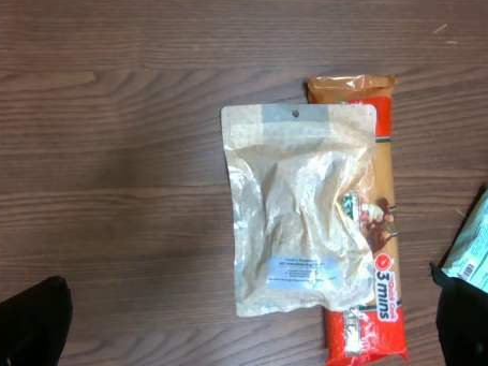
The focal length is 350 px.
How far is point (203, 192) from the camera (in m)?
0.38
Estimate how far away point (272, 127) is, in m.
0.38
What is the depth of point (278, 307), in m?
0.39
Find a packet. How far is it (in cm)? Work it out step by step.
Location: (298, 146)
Endpoints: (297, 105), (310, 306)
Span in the image = √((310 - 297)² + (306 - 105)²) = 201 px
Actual span ≈ 21.8 cm
Distance = focal length × actual span / span in the image = 350 × 21.8 / 201 = 38.0 cm
